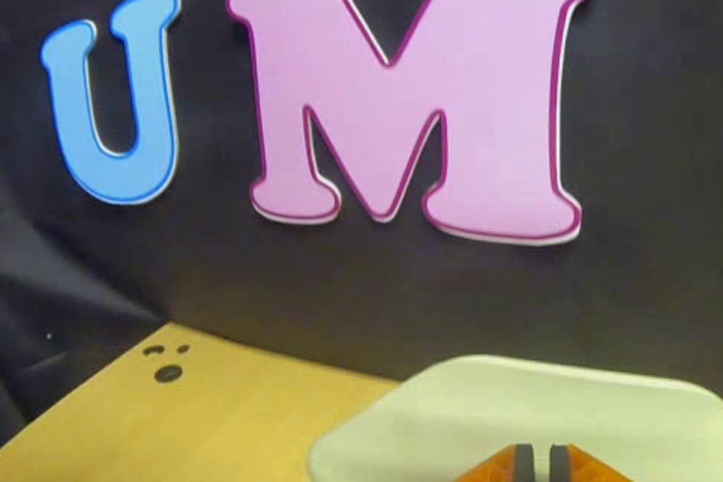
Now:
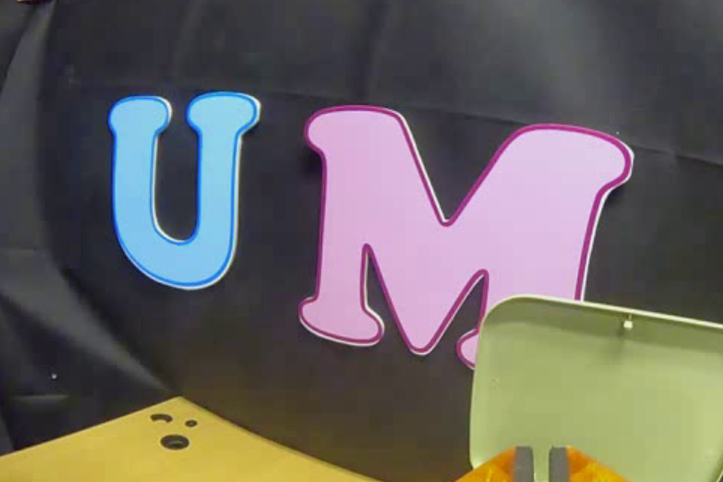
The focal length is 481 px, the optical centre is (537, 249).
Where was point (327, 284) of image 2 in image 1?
[273, 159]
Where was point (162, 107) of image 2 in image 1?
[87, 28]
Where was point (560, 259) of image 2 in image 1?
[526, 85]
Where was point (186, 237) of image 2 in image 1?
[129, 148]
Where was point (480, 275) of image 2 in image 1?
[436, 116]
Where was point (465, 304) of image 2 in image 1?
[424, 152]
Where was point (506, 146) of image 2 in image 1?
out of view
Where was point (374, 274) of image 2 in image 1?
[319, 137]
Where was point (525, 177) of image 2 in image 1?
[474, 1]
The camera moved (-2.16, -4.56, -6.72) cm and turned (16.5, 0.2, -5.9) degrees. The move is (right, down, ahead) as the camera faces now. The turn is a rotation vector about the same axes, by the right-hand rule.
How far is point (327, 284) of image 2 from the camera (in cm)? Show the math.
Match in image 1: (273, 159)
Lens distortion: too large to triangulate
Estimated depth ~ 50.6 cm
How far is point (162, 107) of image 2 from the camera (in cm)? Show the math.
Match in image 1: (87, 28)
Lens distortion: too large to triangulate
Estimated depth ~ 45.8 cm
